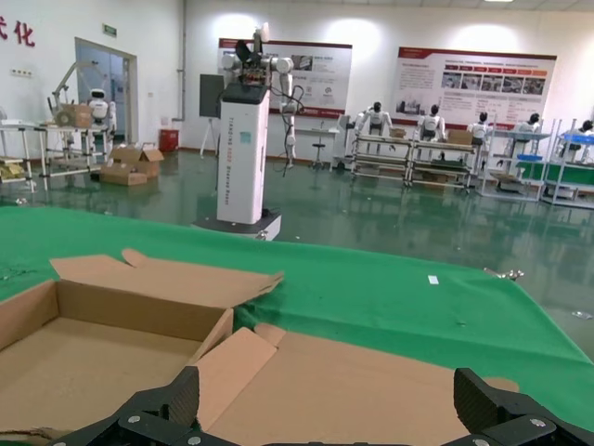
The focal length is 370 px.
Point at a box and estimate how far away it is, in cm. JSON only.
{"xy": [457, 137], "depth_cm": 579.8}
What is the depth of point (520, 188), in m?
5.70
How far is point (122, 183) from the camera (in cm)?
470.2
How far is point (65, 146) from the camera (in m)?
4.76
